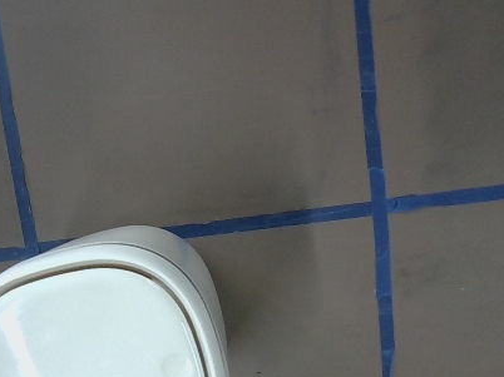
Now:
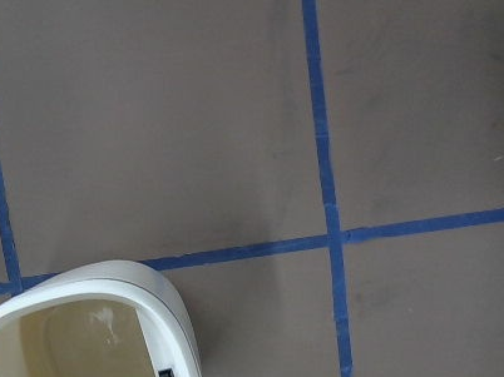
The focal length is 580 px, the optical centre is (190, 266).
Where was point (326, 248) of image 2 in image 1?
[370, 217]
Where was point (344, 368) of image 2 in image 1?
[385, 351]
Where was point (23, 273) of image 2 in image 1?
[40, 238]
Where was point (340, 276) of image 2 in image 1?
[384, 248]
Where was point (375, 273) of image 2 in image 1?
[424, 246]
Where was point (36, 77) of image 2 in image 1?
[55, 24]
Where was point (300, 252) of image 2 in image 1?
[340, 221]
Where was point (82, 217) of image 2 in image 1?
[102, 179]
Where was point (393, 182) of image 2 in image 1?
[448, 144]
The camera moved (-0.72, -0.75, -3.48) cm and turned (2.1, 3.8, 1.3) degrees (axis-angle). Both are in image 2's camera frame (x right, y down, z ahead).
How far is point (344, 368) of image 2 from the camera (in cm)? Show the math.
Same point in image 1: (385, 351)
Lens distortion: small
Corrected for the turn = (385, 351) rotated by (-2.1, -3.8, -1.3) degrees = (346, 367)
Shift in x = 346 - 344 = 2 px, too small to triangulate
Estimated depth: about 45.0 cm
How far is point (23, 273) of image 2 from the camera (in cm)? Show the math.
Same point in image 1: (40, 238)
Lens distortion: small
Corrected for the turn = (40, 238) rotated by (-2.1, -3.8, -1.3) degrees = (-2, 263)
Shift in x = -2 - 23 = -25 px
Pixels from centre = -2 - 190 = -192 px
Depth = (focal length * move right - pixels from centre * move ahead) / shift = (580 * (-0.72) - (-192) * (-3.48)) / (-25) = (-417.6 - 668.16) / (-25) = -1085.76 / (-25) = 43.4 cm
